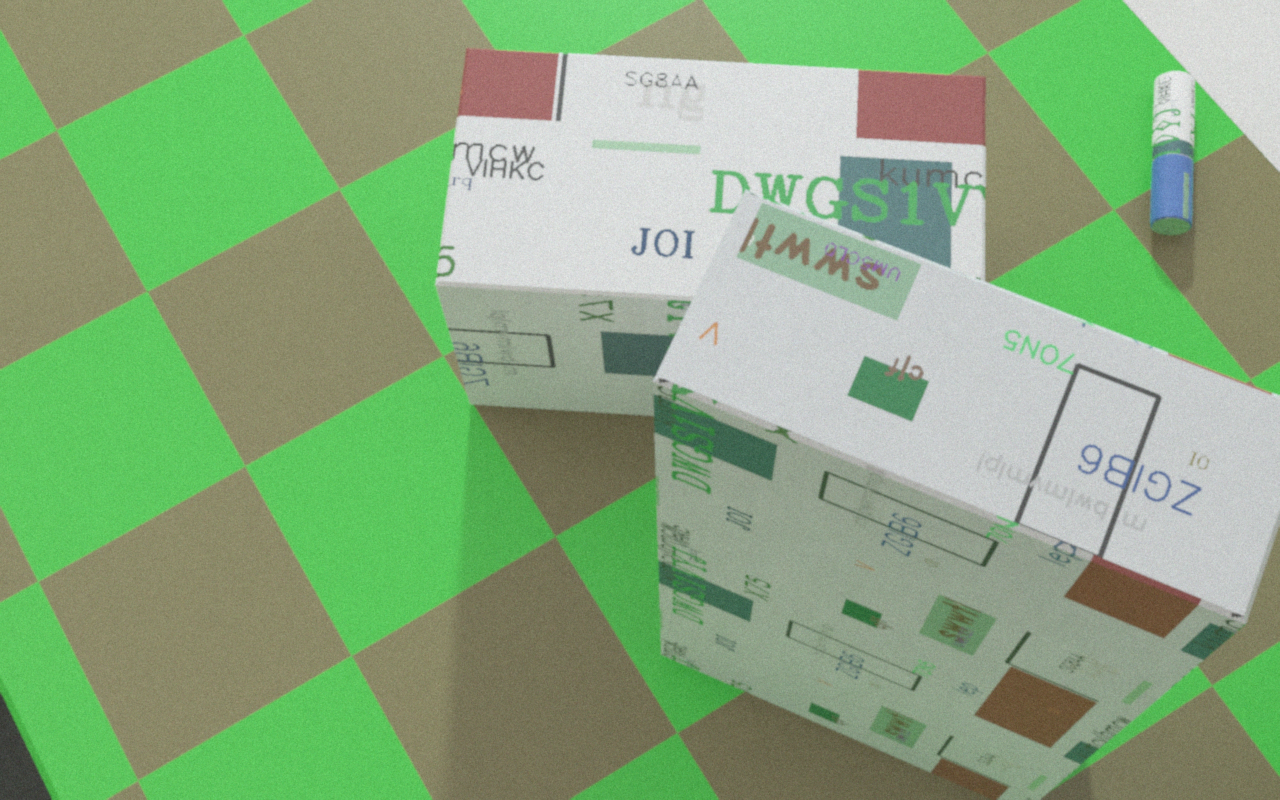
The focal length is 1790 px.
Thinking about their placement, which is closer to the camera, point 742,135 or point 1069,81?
point 742,135

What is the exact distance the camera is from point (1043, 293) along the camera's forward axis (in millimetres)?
462

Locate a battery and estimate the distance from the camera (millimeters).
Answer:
(1172, 153), 465 millimeters

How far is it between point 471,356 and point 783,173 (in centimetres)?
8.7

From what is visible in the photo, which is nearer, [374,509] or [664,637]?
[664,637]

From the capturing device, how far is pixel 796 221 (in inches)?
10.87

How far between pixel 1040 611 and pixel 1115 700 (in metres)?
0.035

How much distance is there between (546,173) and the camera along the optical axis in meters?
0.396

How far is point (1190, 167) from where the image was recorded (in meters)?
0.465

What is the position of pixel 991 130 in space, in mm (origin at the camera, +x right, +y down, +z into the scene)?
(94, -72, 480)

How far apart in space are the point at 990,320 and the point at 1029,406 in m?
0.015

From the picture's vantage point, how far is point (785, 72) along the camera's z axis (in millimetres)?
405

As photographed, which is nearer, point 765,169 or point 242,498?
point 765,169

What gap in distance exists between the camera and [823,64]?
48.9cm

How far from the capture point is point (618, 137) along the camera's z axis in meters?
0.399

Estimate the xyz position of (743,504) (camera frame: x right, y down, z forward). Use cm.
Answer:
(1.7, 1.8, 30.1)

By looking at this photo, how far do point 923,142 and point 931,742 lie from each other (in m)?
0.132

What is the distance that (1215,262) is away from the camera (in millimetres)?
465
